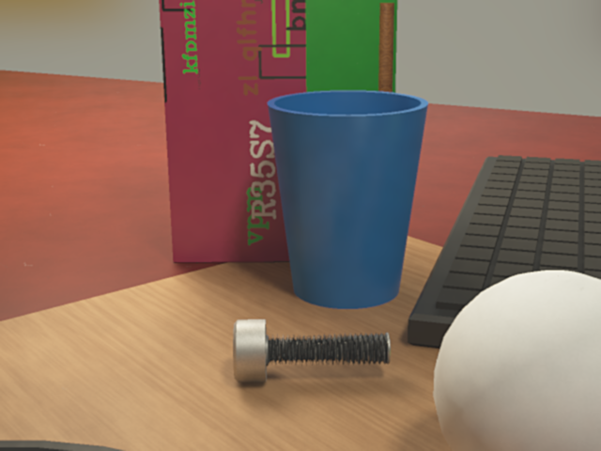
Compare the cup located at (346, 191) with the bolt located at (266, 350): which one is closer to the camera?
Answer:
The bolt.
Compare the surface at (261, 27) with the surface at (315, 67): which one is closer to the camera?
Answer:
The surface at (261, 27).
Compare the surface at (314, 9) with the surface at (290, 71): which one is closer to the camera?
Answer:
The surface at (290, 71).
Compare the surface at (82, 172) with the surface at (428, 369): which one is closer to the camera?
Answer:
The surface at (428, 369).
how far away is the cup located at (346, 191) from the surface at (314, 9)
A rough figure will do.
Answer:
1371 mm.
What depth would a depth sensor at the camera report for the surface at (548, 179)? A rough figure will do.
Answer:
555 mm.
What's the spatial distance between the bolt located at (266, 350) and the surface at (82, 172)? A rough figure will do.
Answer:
371 mm.
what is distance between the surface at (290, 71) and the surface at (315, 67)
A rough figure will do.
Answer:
1310 mm.
